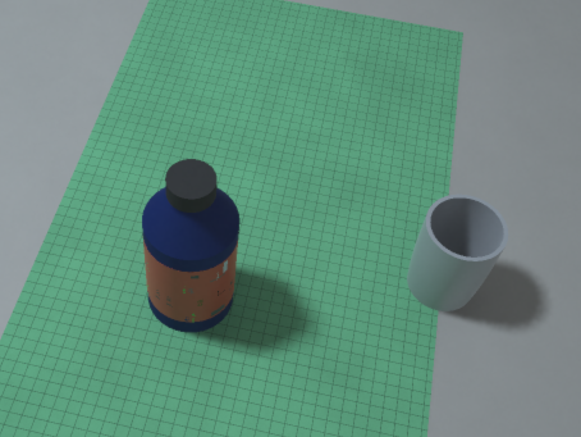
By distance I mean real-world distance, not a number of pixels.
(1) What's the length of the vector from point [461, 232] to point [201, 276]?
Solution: about 0.20 metres
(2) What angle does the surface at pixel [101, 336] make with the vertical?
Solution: about 90 deg
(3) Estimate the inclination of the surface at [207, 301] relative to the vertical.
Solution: about 0 deg
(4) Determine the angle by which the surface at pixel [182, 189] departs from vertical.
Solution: about 89 deg
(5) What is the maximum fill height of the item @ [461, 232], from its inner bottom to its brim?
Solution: about 0.06 metres
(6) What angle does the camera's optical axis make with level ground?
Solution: about 53 deg
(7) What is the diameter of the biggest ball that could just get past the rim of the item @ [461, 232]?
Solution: about 0.05 metres
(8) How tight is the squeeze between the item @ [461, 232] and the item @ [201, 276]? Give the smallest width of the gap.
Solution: about 0.12 metres
